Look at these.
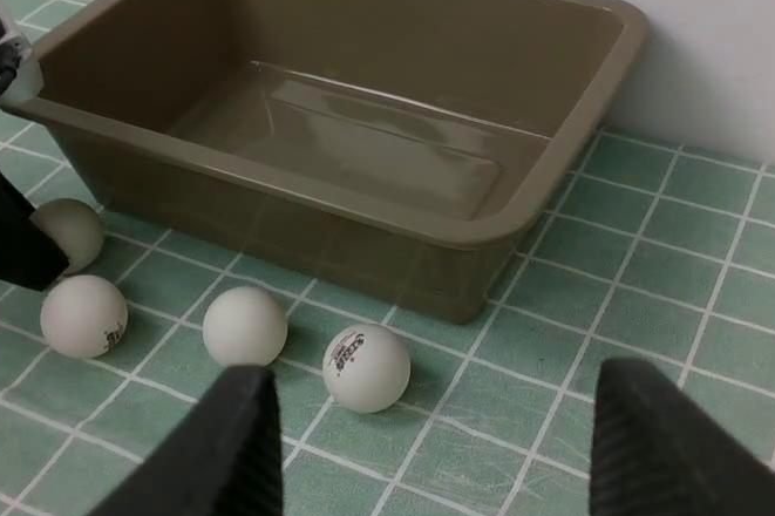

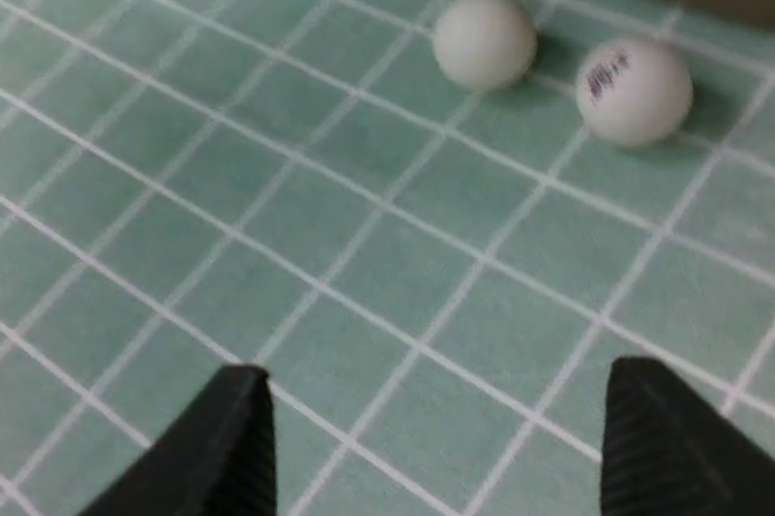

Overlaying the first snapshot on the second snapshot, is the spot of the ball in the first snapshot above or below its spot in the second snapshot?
Below
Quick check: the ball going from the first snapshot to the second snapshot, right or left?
Right
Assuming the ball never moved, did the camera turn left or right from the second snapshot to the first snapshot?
Right
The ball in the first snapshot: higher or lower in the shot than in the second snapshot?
Lower
